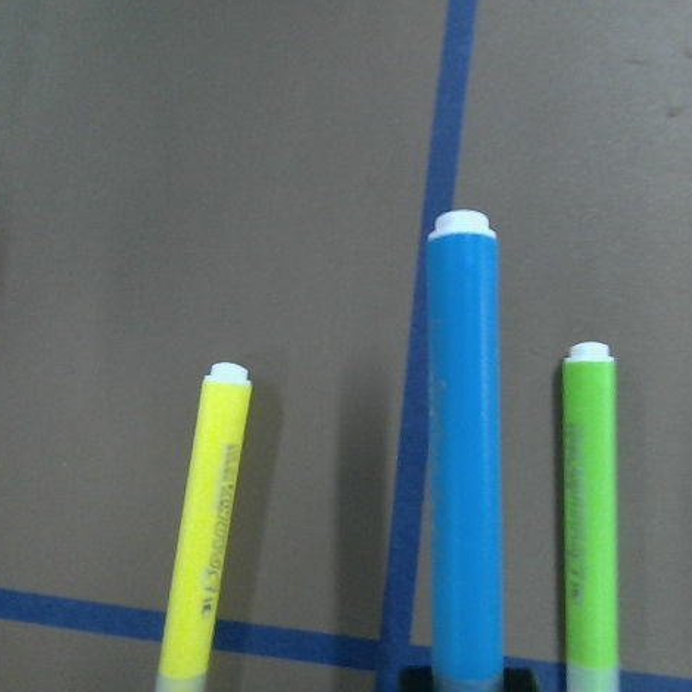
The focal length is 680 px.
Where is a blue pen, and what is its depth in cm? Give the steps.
Location: (461, 243)
Edge pixels: (431, 451), (500, 450)
Apparent size = sqrt((500 - 431)^2 + (451 - 450)^2) = 69 px
Actual size ≈ 1.5 cm
Distance from the camera = focal length * actual size / apparent size = 680 * 1.5 / 69 = 14.8 cm
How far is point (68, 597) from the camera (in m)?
0.228
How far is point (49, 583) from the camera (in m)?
0.229
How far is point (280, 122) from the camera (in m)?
0.236
